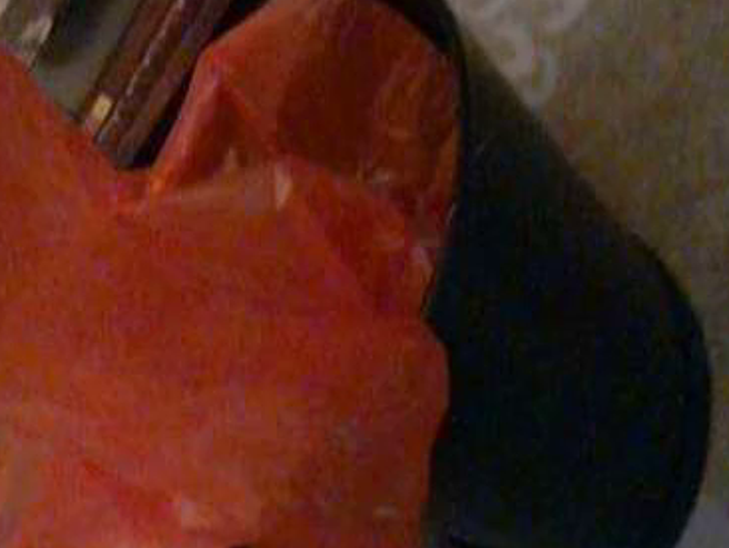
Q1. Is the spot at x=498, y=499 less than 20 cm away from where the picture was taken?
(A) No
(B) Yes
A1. (A) No

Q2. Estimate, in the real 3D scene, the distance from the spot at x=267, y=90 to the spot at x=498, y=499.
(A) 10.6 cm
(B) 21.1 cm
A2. (B) 21.1 cm

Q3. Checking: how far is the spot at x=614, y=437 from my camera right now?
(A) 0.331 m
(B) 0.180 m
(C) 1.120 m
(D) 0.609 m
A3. (A) 0.331 m

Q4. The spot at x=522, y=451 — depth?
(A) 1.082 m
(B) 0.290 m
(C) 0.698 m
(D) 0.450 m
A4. (B) 0.290 m

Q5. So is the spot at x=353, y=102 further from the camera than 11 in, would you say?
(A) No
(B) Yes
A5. (B) Yes

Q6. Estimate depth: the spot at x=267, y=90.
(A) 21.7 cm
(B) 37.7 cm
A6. (B) 37.7 cm

